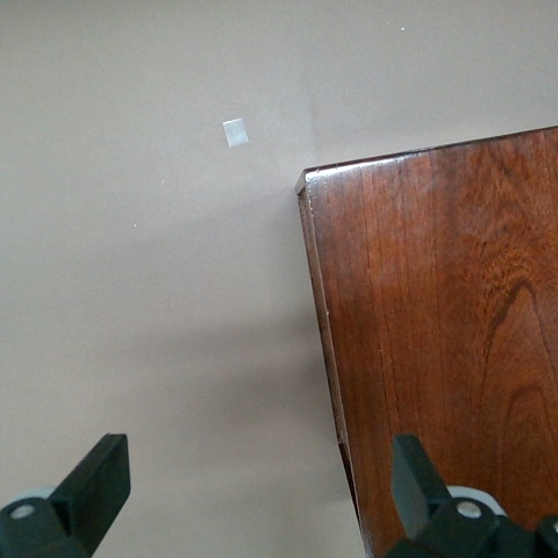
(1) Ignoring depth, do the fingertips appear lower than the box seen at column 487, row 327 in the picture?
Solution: Yes.
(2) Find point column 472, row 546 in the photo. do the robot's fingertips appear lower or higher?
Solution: In the photo, the robot's fingertips appear higher than point column 472, row 546.
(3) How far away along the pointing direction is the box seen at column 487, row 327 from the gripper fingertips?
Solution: About 20.1 centimeters.
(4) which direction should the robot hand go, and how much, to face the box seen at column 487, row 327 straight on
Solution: Needs 17.8 centimeters right and 1.0 centimeters up to point at the box seen at column 487, row 327.
